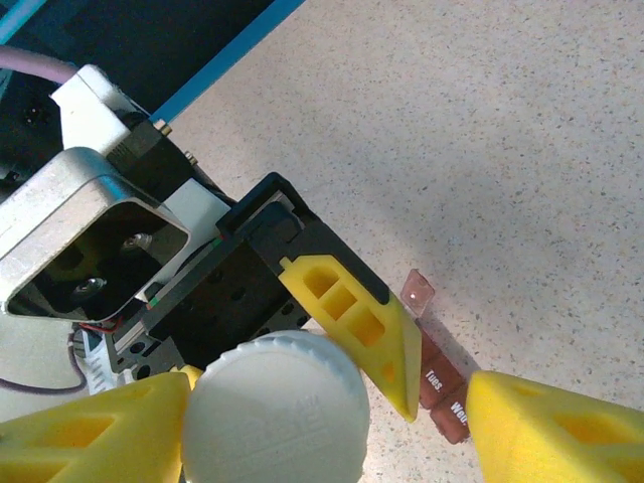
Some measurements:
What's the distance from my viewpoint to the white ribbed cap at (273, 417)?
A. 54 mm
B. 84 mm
B
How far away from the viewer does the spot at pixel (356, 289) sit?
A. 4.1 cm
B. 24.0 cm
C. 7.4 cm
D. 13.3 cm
D
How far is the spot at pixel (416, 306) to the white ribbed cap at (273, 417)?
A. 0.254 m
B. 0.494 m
A
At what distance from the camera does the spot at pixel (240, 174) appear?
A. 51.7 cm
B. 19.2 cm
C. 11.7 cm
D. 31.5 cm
A
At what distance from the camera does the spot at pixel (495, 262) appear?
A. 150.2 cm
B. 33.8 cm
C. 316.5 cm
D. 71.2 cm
B
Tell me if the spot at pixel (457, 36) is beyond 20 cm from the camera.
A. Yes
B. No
A
